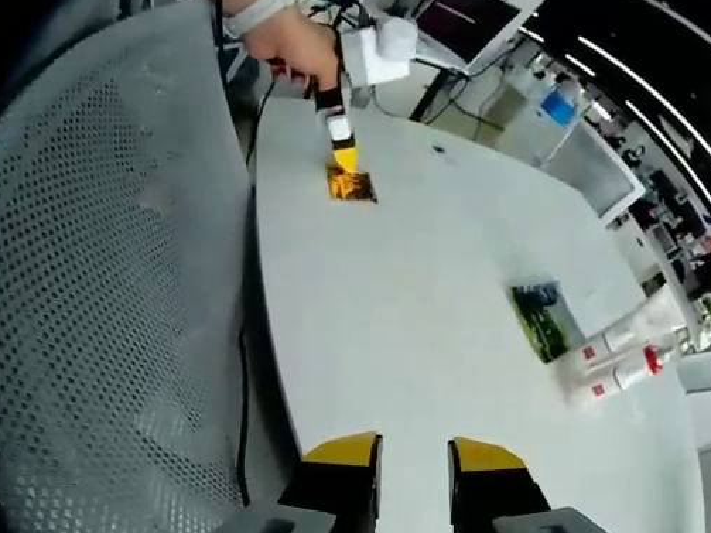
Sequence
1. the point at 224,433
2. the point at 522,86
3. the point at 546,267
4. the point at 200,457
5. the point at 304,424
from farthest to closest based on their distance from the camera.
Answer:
1. the point at 522,86
2. the point at 546,267
3. the point at 304,424
4. the point at 224,433
5. the point at 200,457

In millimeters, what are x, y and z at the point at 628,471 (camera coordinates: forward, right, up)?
(239, 427, -327)

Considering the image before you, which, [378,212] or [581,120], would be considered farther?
[581,120]

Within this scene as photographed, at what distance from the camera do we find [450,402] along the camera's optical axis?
0.239 m

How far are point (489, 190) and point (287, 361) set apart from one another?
0.481 m

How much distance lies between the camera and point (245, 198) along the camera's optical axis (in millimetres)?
296

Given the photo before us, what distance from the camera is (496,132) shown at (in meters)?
3.194

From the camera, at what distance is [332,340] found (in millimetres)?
241

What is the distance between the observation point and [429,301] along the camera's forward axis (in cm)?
30.1

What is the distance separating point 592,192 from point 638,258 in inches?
48.77

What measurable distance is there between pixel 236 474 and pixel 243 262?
0.599 feet

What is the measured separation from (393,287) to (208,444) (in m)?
0.219

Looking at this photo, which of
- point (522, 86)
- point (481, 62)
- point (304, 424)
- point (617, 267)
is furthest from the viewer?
point (522, 86)

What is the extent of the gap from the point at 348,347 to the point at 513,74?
3.643 m

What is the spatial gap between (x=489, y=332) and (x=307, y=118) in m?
0.416

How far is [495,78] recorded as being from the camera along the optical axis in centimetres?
275.6

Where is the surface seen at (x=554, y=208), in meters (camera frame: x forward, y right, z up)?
(0.639, 0.502, 0.166)

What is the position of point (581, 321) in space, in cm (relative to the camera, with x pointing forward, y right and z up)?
(39.7, 38.2, -8.7)

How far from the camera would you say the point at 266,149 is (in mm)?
362

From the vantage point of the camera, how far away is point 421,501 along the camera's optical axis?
177 millimetres

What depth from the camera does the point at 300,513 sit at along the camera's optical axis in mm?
55

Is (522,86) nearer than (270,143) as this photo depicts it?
No
